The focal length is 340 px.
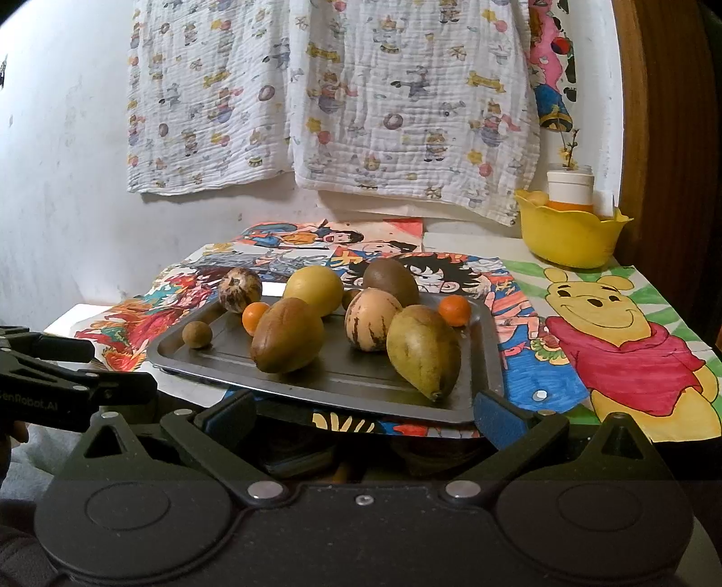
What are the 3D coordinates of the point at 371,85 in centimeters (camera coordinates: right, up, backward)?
(1.0, 42.1, -52.7)

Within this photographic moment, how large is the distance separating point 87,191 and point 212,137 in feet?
1.897

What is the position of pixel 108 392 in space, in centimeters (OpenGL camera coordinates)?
(-12.8, -4.0, -12.8)

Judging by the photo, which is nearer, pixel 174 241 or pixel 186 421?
pixel 186 421

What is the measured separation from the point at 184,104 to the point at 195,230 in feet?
1.066

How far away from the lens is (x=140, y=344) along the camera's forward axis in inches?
12.17

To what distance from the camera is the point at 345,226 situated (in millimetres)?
677

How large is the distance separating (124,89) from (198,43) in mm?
291

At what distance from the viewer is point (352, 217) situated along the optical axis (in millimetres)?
671

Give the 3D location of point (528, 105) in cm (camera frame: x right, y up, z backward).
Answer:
(29.2, 36.8, -47.0)

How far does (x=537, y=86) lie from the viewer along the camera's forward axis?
47.3 centimetres

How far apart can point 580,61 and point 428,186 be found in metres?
0.437

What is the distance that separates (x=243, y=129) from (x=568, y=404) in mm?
724

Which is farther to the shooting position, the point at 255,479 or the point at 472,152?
the point at 472,152

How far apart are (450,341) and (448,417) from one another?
54 mm

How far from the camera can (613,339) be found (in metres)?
0.295

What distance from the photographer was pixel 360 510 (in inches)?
2.00

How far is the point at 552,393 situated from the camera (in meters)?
0.198

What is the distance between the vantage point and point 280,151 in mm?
620

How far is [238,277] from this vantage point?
1.146 feet

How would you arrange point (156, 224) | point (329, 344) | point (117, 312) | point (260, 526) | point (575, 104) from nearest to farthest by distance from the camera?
point (260, 526), point (329, 344), point (117, 312), point (575, 104), point (156, 224)

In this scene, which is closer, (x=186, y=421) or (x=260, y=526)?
(x=260, y=526)

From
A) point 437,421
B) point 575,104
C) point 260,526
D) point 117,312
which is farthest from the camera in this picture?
point 575,104
